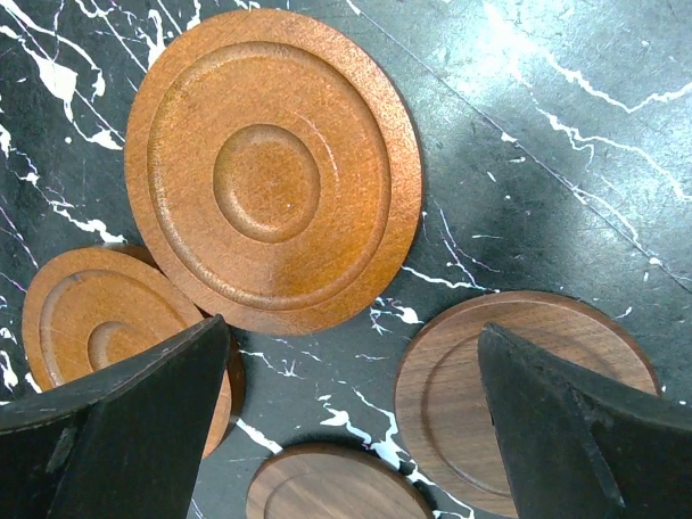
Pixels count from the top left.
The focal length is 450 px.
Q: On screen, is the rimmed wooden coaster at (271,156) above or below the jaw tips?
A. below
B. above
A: B. above
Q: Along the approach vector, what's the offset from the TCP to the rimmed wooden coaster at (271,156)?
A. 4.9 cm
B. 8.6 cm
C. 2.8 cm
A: A. 4.9 cm
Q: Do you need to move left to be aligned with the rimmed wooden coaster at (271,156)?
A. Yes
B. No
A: A. Yes
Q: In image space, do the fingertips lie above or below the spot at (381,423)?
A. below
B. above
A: B. above
